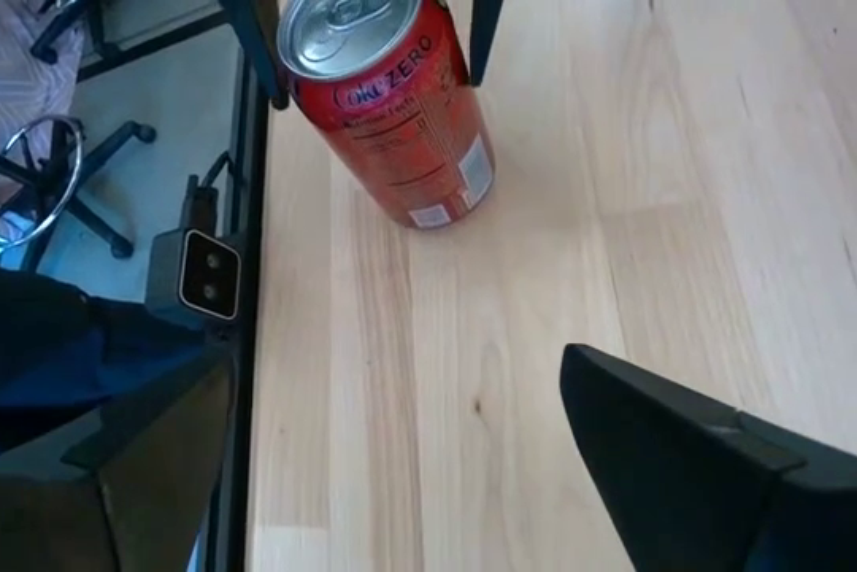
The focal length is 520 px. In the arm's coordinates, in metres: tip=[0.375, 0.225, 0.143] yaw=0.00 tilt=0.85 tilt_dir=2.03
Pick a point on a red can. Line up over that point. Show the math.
Red can: at (370, 50)
Where the gripper would land: (523, 434)
Offset right in the image ~ -0.013 m
Offset up in the image ~ 0.109 m
Image right, in the arm's axes = (cos(yaw), sin(yaw)) = (cos(0.00), sin(0.00)) = (1.000, 0.000)
Image up, in the arm's axes = (-sin(yaw), cos(yaw)) = (0.000, 1.000)
Move = offset right * image right + offset up * image up = -0.013 * (1.000, 0.000) + 0.109 * (0.000, 1.000) = (-0.013, 0.109) m
New position = tip + move = (0.375, 0.225) + (-0.013, 0.109) = (0.362, 0.334) m
Distance to move = sqrt((-0.013)**2 + 0.109**2) = 0.110 m
Lined up before moving (within 0.02 m)? 0.110 >= 0.02, so no
